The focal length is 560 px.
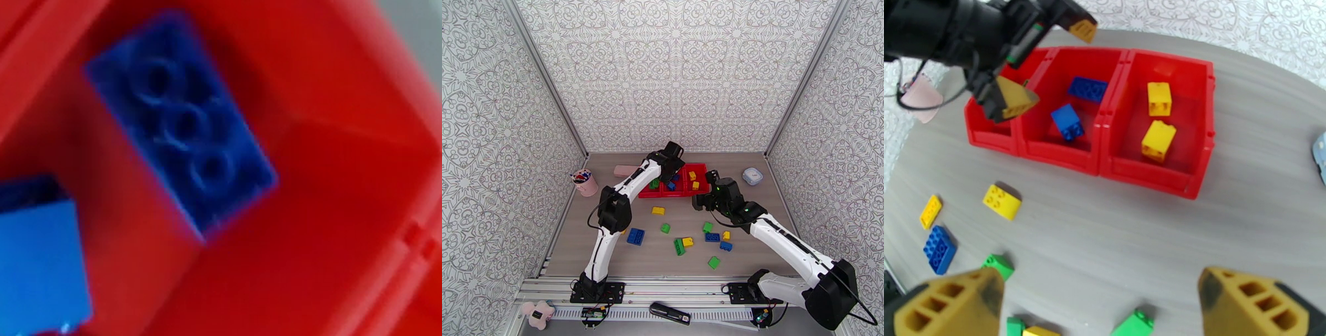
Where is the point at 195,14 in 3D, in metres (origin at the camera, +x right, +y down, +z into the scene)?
(-0.009, -0.053, 0.184)

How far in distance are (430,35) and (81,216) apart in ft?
0.595

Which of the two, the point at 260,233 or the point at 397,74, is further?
the point at 260,233

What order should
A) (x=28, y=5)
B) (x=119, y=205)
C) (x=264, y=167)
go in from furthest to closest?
(x=119, y=205)
(x=264, y=167)
(x=28, y=5)

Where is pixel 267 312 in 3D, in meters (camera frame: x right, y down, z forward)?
(0.015, 0.045, 0.168)

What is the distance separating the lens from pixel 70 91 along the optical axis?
0.571 feet

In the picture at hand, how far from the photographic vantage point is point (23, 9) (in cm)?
9.3

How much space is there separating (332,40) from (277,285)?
78 mm

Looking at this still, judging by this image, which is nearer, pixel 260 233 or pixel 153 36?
pixel 153 36

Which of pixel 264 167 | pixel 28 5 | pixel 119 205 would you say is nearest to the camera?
pixel 28 5

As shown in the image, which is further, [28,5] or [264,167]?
[264,167]

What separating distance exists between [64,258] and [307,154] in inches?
3.73

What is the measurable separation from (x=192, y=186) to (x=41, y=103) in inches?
2.20

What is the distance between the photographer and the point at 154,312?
206mm

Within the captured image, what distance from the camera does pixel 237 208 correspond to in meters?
0.169

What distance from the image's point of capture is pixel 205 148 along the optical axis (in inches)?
6.32

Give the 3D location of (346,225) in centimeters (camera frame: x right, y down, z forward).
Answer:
(3.9, 1.8, 16.8)

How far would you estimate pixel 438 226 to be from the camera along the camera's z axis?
6.17 inches

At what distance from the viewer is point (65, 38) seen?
97 millimetres

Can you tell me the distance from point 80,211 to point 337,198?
8.6 centimetres

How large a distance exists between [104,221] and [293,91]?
8.0 centimetres

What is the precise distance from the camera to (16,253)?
145 millimetres

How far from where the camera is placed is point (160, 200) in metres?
0.198
